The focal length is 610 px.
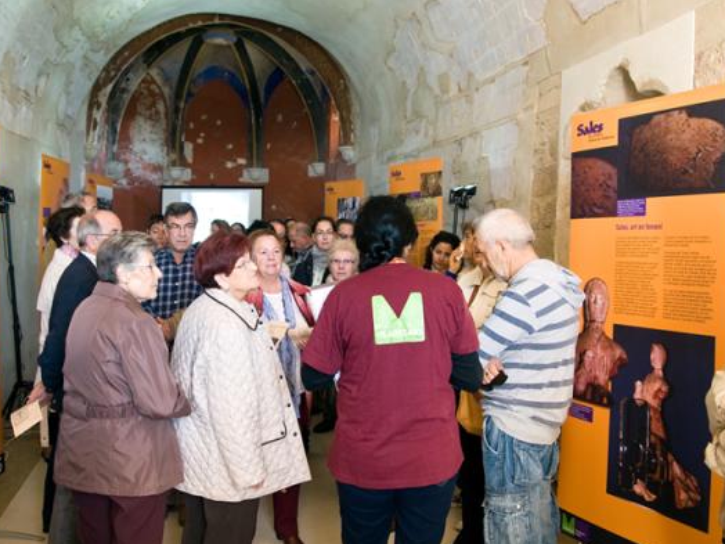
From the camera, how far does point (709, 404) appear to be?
173 cm

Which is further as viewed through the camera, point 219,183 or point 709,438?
point 219,183

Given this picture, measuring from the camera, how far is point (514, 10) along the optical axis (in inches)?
164

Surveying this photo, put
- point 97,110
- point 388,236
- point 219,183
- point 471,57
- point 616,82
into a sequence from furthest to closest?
point 219,183, point 97,110, point 471,57, point 616,82, point 388,236

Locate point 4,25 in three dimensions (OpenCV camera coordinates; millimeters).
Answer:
(-2592, -1788, 4482)

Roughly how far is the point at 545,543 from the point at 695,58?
7.13 feet

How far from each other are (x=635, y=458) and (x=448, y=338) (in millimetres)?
1214

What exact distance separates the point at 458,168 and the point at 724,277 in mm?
3256

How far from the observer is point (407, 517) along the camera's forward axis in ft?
6.42

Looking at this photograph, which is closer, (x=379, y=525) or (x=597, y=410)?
(x=379, y=525)

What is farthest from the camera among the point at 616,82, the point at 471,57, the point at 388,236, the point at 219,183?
the point at 219,183

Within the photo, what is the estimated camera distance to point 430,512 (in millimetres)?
1943

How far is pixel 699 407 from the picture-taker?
2283 millimetres

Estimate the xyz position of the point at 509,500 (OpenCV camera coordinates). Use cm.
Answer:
(55, 85, 226)

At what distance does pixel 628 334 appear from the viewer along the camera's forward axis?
257 cm

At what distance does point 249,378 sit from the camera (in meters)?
2.17

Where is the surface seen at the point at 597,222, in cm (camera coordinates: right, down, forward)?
(106, -23, 271)

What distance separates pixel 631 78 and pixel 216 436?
2616mm

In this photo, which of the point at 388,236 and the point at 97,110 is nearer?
the point at 388,236

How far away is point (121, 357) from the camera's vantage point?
2.08m

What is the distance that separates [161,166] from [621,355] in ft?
31.0

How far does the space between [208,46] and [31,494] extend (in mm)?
8231

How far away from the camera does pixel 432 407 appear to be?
1891 mm
